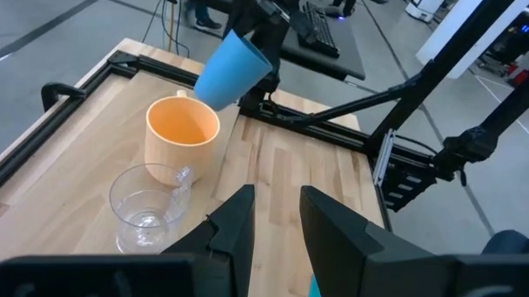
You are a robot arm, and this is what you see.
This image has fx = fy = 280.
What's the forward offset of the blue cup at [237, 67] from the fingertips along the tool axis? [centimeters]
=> 28.9 centimeters
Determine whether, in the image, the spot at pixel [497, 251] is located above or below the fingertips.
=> Below
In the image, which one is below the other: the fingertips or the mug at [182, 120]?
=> The fingertips
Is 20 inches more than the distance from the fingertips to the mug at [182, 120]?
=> Yes
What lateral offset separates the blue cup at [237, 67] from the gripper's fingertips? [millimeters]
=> Left by 31 millimeters
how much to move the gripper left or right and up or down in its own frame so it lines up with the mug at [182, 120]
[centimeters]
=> Left by 10.3 centimeters, then down by 3.5 centimeters
